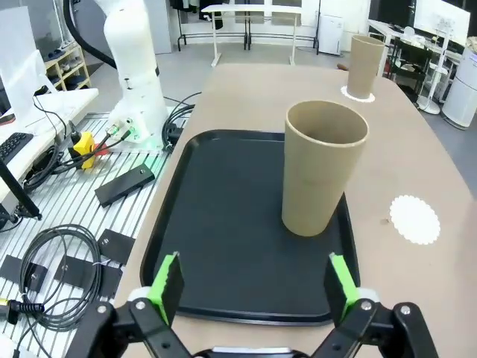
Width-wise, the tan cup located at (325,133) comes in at 3 in.
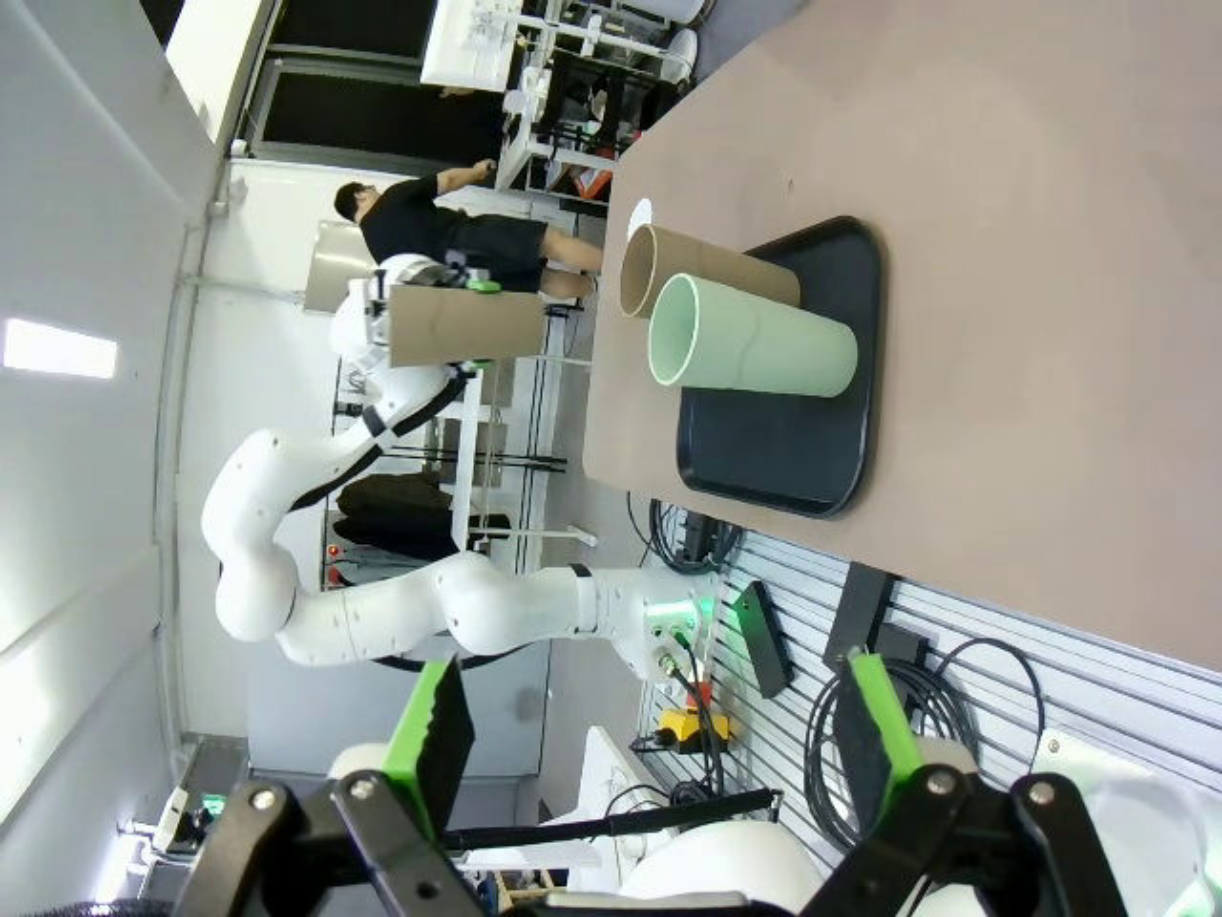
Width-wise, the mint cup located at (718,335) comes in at 3 in.
